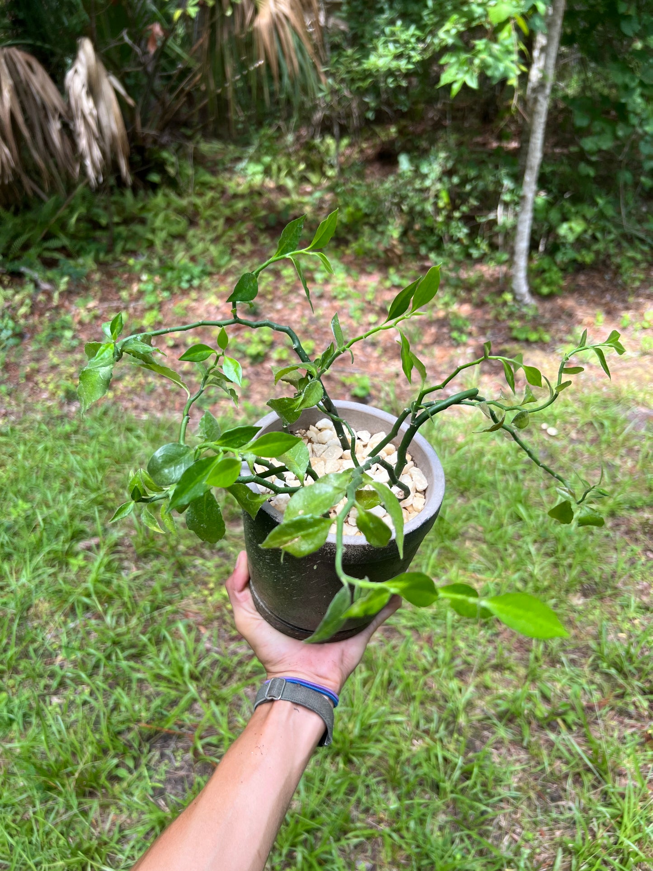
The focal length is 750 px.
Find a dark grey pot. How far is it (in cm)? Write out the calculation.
Pixel: (316, 572)
Edges: (273, 624), (417, 435)
Apparent span = √((417 − 273)² + (624 − 435)²) = 238 px
Real span ≈ 19.1 cm
Distance from the camera = focal length × real span / apparent span = 750 × 19.1 / 238 = 60.2 cm
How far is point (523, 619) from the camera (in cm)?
32.9
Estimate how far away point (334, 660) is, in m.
0.67
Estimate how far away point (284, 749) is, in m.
0.62
